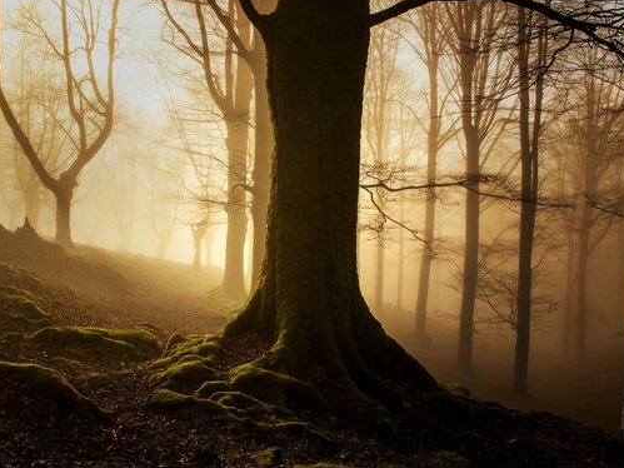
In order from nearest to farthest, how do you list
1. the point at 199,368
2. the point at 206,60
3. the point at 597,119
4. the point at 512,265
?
1. the point at 199,368
2. the point at 206,60
3. the point at 597,119
4. the point at 512,265

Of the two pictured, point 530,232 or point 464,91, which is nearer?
point 530,232

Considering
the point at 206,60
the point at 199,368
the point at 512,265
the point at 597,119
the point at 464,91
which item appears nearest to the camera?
the point at 199,368

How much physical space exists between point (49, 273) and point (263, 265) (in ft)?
34.5

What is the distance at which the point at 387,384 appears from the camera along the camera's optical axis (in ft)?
20.2

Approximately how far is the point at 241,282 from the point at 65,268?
22.1 feet

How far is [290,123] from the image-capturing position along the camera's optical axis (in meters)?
6.39

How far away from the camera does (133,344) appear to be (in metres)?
7.51

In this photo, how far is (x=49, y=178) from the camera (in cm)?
1777

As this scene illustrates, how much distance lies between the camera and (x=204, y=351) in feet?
21.0

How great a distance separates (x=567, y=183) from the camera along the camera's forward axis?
2973 cm

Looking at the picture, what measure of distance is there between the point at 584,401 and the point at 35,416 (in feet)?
55.9

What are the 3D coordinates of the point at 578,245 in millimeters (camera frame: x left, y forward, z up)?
(-15865, 29239, -709)

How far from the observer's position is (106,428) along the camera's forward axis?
4.36m

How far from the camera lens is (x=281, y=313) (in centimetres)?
635

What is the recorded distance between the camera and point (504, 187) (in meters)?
9.67

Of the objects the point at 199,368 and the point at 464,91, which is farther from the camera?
the point at 464,91

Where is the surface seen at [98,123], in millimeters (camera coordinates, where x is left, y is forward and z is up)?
(9558, 22033, 4946)

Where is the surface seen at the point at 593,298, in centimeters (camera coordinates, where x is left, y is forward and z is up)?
(-2017, 3515, -462)

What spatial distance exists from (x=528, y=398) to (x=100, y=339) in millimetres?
12694

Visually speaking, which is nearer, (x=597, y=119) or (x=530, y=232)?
(x=530, y=232)

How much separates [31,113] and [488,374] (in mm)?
29965

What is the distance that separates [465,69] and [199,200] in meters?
10.9
